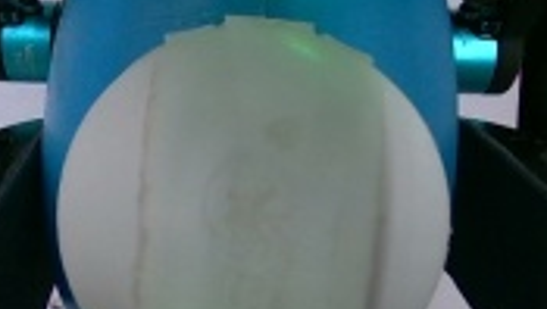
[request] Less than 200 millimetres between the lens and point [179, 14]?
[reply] Yes
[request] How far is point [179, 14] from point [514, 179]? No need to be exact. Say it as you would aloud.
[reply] Forty-nine millimetres
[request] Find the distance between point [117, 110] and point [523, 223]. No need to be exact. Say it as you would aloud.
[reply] Fifty-four millimetres
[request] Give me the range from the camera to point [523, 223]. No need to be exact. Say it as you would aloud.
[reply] Ninety-one millimetres
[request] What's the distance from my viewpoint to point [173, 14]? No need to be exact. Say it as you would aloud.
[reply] Seventy-seven millimetres
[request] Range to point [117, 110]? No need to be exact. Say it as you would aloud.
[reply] Seventy millimetres
